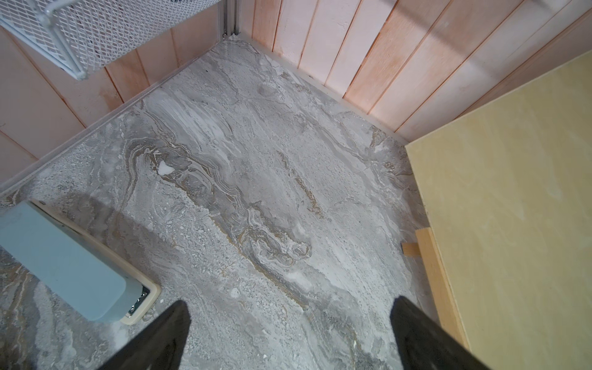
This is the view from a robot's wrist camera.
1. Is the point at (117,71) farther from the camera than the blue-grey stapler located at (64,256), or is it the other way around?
The point at (117,71), it's more distant.
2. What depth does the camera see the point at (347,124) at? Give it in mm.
406mm from the camera.
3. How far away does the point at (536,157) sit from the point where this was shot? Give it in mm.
Maybe 217mm.
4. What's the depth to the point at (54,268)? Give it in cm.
I'd estimate 17cm.
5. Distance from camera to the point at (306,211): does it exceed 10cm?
yes
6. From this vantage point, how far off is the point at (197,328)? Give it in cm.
Roughly 22cm.
